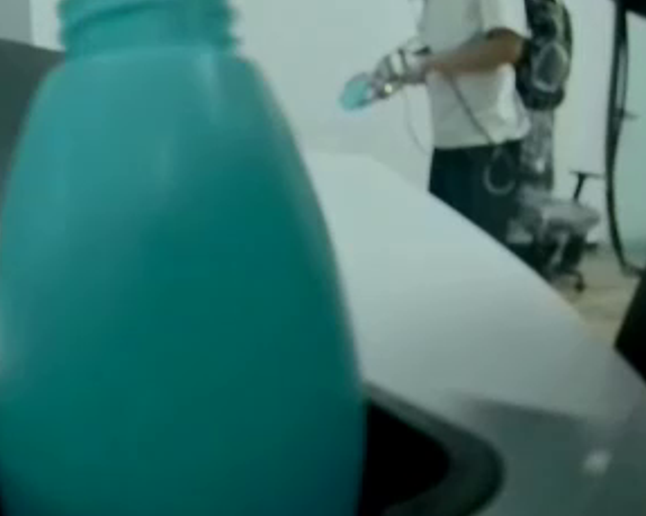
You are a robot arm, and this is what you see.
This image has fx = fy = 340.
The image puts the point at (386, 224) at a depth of 41.9 cm.
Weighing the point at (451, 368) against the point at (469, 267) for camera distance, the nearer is the point at (451, 368).
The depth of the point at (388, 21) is 173.3 cm.
